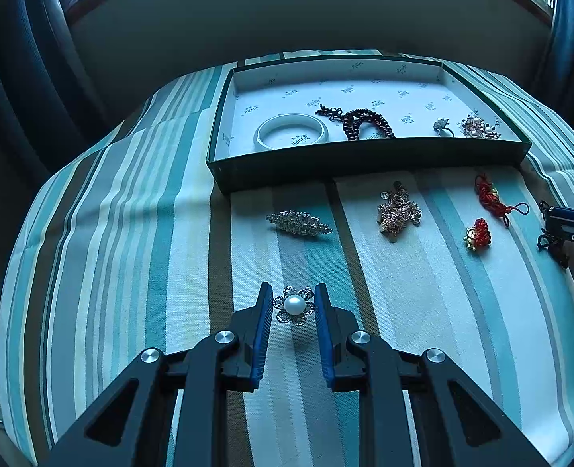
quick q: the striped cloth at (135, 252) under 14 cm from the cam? no
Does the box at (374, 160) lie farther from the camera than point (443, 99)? no
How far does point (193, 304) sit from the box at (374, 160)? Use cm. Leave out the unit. 16.7
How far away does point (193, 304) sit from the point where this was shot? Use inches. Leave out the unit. 5.8
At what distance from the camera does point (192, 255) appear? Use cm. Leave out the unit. 16.7
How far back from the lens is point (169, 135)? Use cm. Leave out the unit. 26.1
